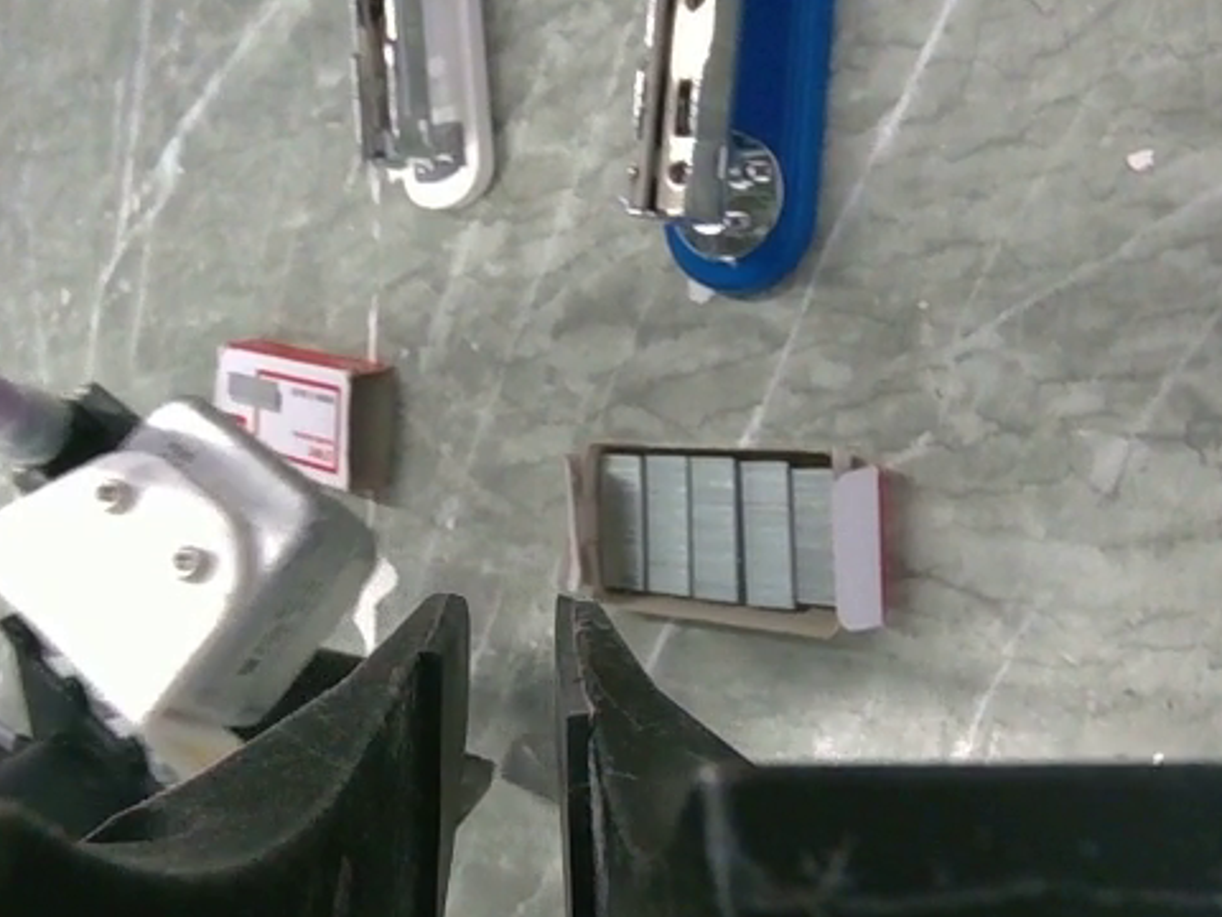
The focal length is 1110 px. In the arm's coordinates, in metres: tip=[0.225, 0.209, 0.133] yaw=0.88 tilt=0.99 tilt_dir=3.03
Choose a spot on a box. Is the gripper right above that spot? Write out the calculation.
Box: pixel (304, 396)
Going straight down, the gripper lands at: (864, 541)
Gap right in the image ~ -0.182 m
Gap up in the image ~ 0.031 m
Image right, in the arm's axes = (cos(yaw), sin(yaw)) = (cos(0.88), sin(0.88)) = (0.637, 0.771)
Image up, in the arm's axes = (-sin(yaw), cos(yaw)) = (-0.771, 0.637)
Move = gap right * image right + gap up * image up = -0.182 * (0.637, 0.771) + 0.031 * (-0.771, 0.637) = (-0.140, -0.121) m
Goal = tip + move = (0.225, 0.209) + (-0.140, -0.121) = (0.085, 0.088) m
Length of the move = sqrt((-0.140)**2 + (-0.121)**2) = 0.185 m
Lined up (within 0.02 m)? 0.185 >= 0.02, so no
